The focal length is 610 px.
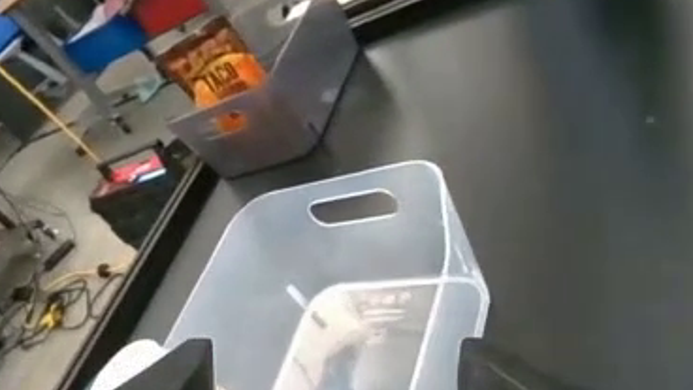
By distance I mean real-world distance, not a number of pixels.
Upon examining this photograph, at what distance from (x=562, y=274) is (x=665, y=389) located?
0.263 ft

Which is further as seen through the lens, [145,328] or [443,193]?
[145,328]

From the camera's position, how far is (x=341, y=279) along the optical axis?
0.39 metres

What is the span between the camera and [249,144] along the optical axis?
0.56 metres

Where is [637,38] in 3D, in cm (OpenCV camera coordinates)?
(19.1, -10.2, 43.6)

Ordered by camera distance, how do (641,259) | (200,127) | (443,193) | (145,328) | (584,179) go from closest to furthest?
(443,193)
(641,259)
(584,179)
(145,328)
(200,127)

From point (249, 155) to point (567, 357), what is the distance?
0.36 meters

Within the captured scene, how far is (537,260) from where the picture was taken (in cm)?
33.9

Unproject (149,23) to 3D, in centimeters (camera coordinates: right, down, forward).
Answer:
(-108.8, -94.0, 335.9)

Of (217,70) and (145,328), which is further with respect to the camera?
(217,70)

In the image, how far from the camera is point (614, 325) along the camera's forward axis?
290 mm

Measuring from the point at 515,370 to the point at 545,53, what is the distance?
42.4cm

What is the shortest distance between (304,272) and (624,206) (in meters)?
0.18

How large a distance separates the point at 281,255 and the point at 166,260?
21.6 cm

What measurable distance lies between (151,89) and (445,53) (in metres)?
3.89

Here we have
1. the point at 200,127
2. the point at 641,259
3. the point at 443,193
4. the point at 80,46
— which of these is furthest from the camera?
the point at 80,46

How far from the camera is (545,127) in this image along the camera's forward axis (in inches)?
16.44

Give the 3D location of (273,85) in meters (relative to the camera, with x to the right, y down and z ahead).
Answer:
(-0.061, -0.089, 0.511)

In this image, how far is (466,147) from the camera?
0.44 m

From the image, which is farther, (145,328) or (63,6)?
(63,6)

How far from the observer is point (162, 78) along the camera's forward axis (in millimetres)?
4116

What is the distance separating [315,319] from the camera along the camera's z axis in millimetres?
387

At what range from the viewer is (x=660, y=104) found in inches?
14.94
